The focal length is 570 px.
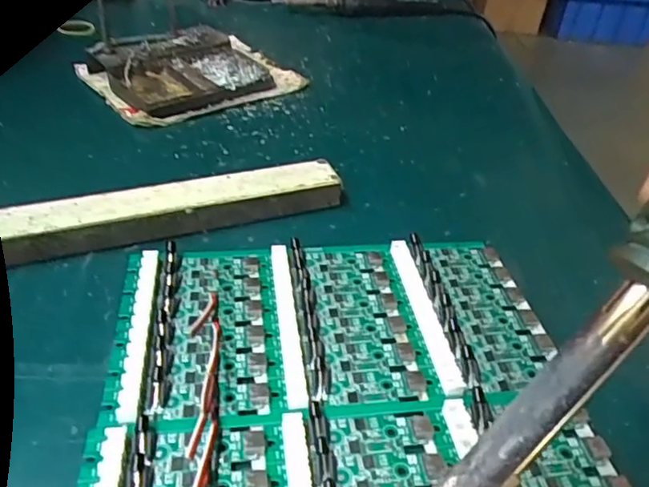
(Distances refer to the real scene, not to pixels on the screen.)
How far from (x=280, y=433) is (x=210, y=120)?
0.874ft

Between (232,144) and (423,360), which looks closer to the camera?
(423,360)

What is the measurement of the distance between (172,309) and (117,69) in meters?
0.25

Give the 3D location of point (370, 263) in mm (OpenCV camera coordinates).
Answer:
(24, 10, 296)

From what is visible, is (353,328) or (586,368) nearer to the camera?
(586,368)

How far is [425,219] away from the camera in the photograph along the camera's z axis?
340 mm

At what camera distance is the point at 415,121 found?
438mm

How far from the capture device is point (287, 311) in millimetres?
261

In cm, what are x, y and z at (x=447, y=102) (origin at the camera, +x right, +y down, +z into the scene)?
(10.0, -11.4, 46.7)

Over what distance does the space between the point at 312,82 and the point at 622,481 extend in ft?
1.22

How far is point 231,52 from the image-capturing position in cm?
48.4

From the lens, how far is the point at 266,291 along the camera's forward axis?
0.28 metres

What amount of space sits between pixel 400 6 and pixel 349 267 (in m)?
0.44

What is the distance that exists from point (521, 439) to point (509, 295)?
132 mm

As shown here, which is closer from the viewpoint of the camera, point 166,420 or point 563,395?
point 563,395

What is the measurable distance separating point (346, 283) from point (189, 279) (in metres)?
0.08

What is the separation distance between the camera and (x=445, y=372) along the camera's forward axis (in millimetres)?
240

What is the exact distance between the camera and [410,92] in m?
0.48

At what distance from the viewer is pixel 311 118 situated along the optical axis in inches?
17.02

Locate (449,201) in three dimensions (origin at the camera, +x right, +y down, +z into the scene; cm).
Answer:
(7.8, -2.6, 35.6)

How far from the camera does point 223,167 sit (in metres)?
0.37

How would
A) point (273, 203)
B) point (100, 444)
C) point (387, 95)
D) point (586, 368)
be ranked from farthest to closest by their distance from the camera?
point (387, 95), point (273, 203), point (100, 444), point (586, 368)

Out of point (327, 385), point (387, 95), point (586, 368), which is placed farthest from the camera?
point (387, 95)
